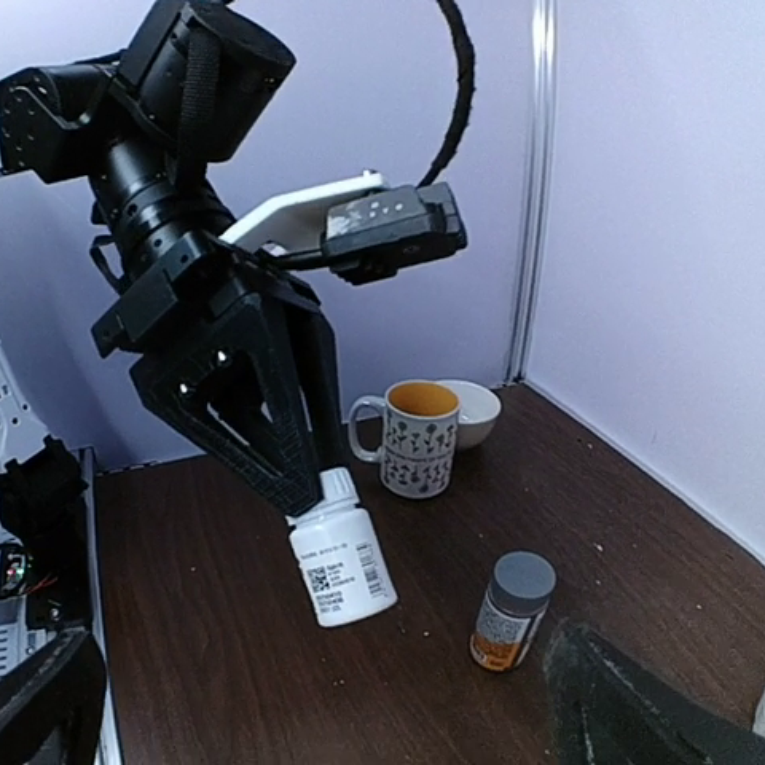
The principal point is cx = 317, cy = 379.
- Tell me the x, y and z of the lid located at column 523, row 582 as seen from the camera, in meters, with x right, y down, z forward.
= (0.160, 0.158, 0.378)
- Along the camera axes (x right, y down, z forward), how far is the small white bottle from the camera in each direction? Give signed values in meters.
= (0.007, 0.060, 0.189)
